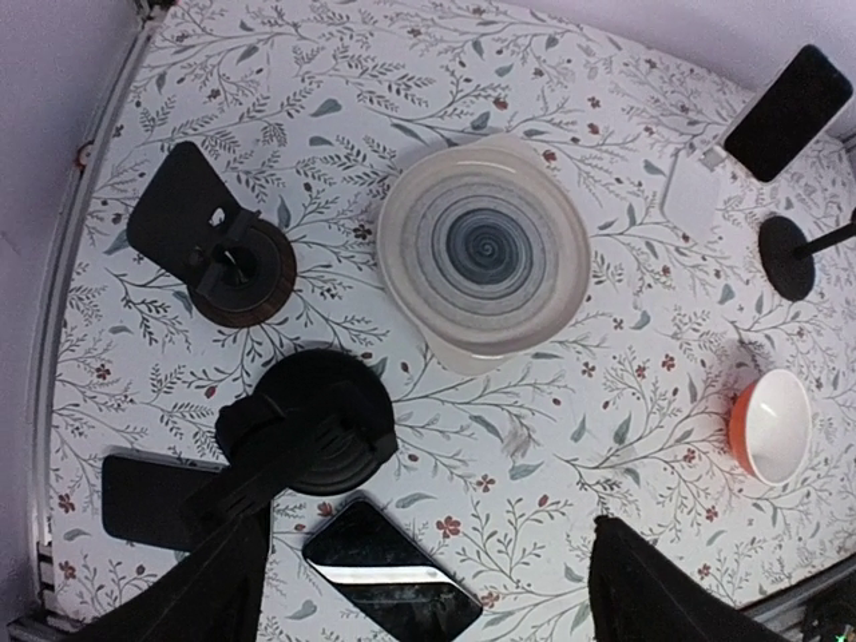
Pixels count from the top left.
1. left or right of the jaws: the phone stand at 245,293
Left.
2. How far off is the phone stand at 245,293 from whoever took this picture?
13.3in.
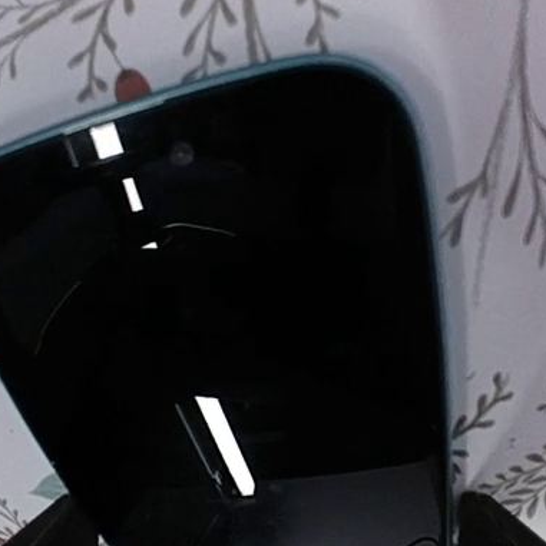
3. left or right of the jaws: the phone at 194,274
Left.
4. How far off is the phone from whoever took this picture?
2.6in.
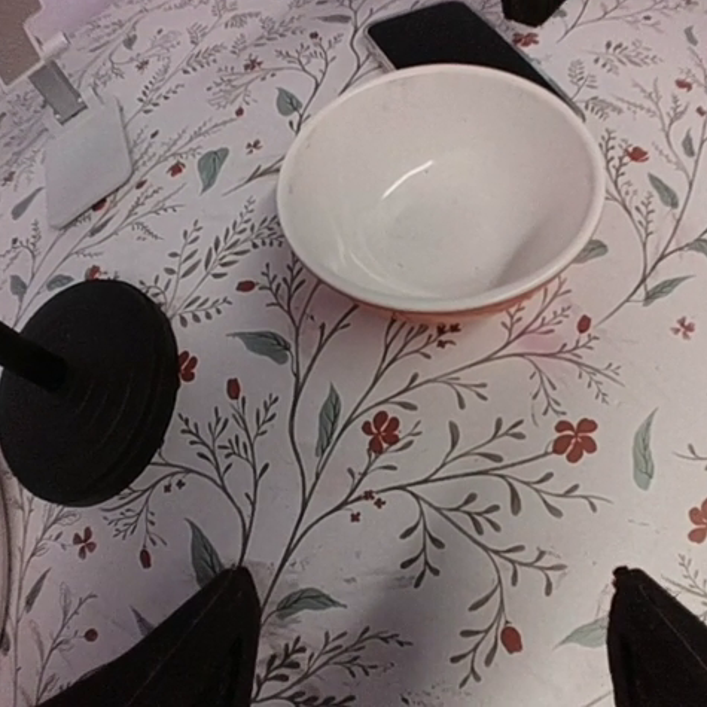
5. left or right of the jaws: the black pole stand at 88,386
Left.
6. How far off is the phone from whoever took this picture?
10.7in.
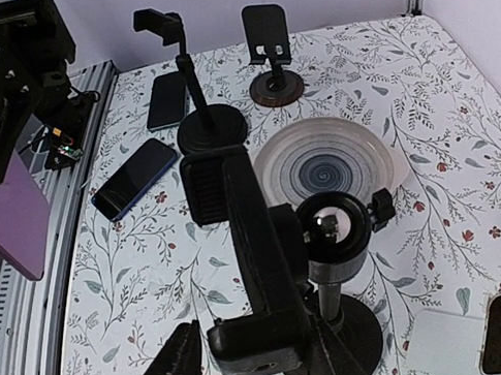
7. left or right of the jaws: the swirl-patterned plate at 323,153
Right.
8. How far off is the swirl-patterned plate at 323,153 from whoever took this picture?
18.6in.
